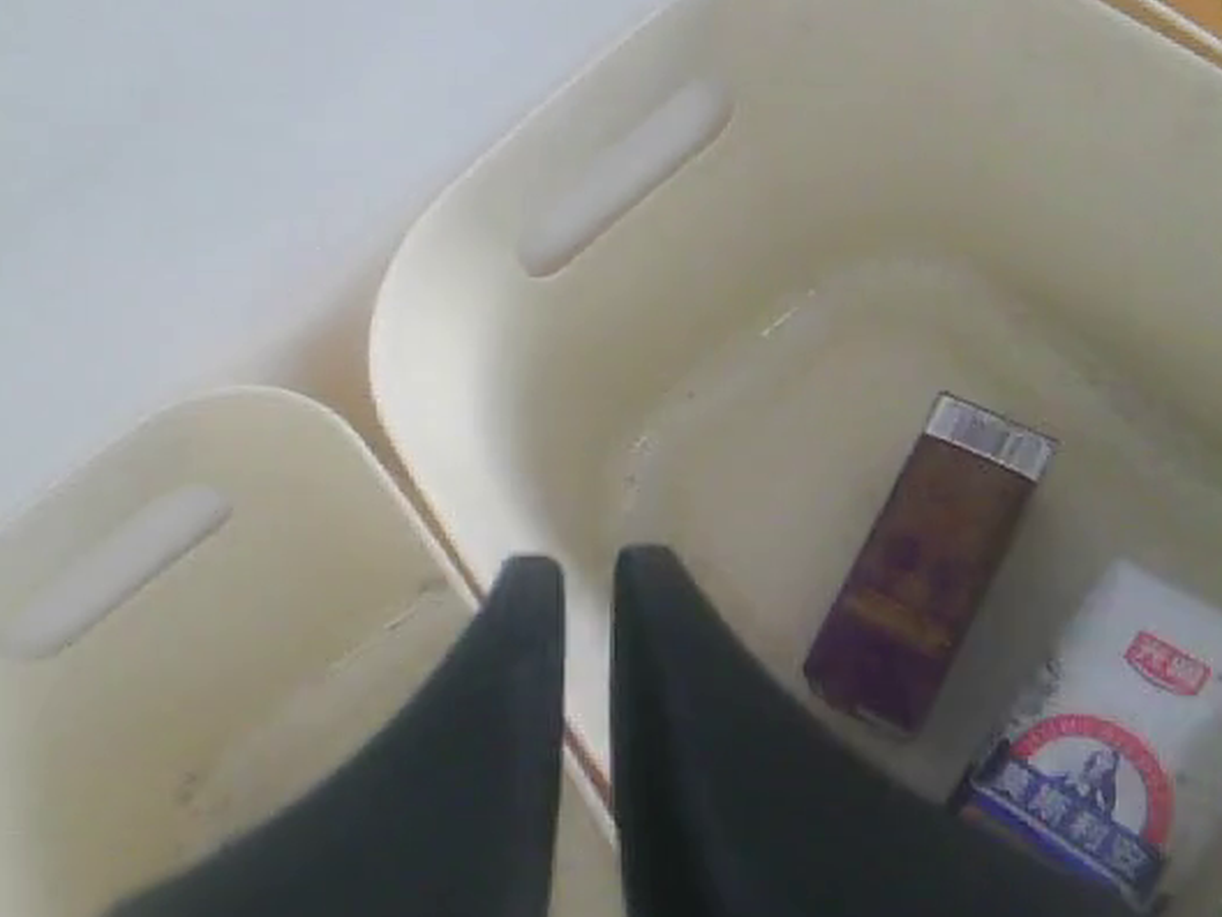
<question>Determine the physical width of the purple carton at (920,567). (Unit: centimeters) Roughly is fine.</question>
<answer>3 cm</answer>
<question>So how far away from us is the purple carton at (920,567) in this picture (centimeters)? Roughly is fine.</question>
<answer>30 cm</answer>
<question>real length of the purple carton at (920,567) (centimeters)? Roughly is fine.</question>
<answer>9 cm</answer>
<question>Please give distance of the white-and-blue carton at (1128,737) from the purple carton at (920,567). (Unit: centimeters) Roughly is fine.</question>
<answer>7 cm</answer>
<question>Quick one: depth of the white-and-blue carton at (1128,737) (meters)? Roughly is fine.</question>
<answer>0.25 m</answer>
